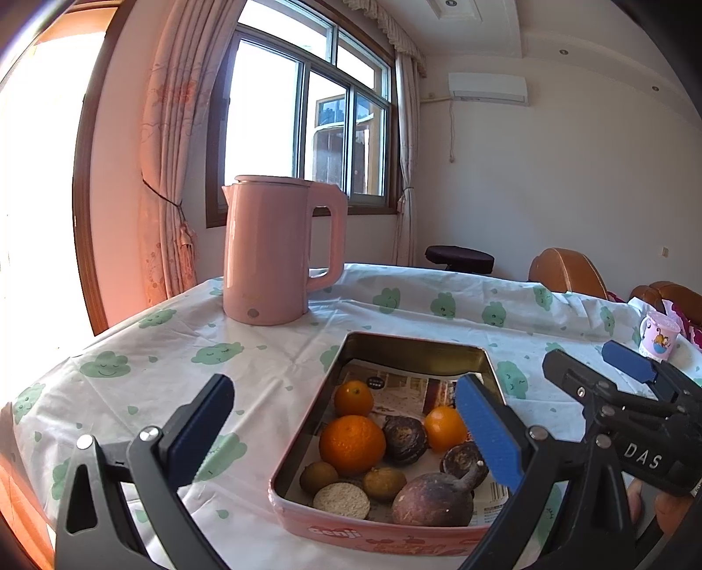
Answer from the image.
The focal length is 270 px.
If a push sent the purple-brown fruit at [432, 500] sliding toward the pink kettle, which direction would it head from the camera's viewpoint, left or right?
left

In a mirror-image copy of this photo, is the pink kettle to the right or left of the purple-brown fruit at [432, 500]?
right

If a gradient fades the image to black at its top edge, which of the pink kettle or the purple-brown fruit at [432, 500] would be dimmed more?
the pink kettle

After rotating the image 180 degrees, would the pink kettle be shown higher than the purple-brown fruit at [432, 500]?
no

If a depth cutoff kept only the closer of the pink kettle and the purple-brown fruit at [432, 500], would the pink kettle be cut out?
yes

If I tell someone to run a cable straight from the camera to one object, which needs less cable, the pink kettle or the purple-brown fruit at [432, 500]?
the purple-brown fruit

